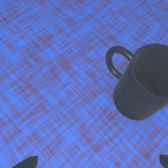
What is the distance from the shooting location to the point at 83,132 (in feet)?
0.94

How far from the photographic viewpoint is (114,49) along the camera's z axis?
0.840 feet

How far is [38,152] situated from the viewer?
0.891ft

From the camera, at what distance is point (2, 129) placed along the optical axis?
0.28m

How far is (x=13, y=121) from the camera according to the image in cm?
28.6

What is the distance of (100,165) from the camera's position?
0.885ft

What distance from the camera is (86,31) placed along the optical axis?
0.36 metres
